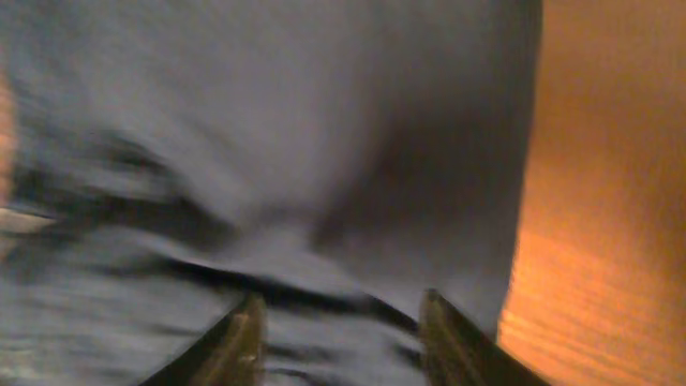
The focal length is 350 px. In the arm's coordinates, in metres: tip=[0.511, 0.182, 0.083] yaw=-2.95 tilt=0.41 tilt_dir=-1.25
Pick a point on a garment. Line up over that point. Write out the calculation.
Garment: pixel (296, 130)
Spot straight below the gripper: (350, 254)
Gap right in the image ≈ -0.028 m
Gap up in the image ≈ 0.065 m
Image right, in the arm's axes = (cos(yaw), sin(yaw)) = (cos(-2.95), sin(-2.95)) = (-0.982, -0.190)
Image up, in the arm's axes = (-sin(yaw), cos(yaw)) = (0.190, -0.982)
Move = gap right · image right + gap up · image up = -0.028 · (-0.982, -0.190) + 0.065 · (0.190, -0.982) = (0.040, -0.059) m
New position = tip + move = (0.511, 0.182) + (0.040, -0.059) = (0.551, 0.123) m
Distance to move = √(0.040² + (-0.059)²) = 0.071 m
Lined up before the move (within 0.02 m)? 0.071 ≥ 0.02, so no
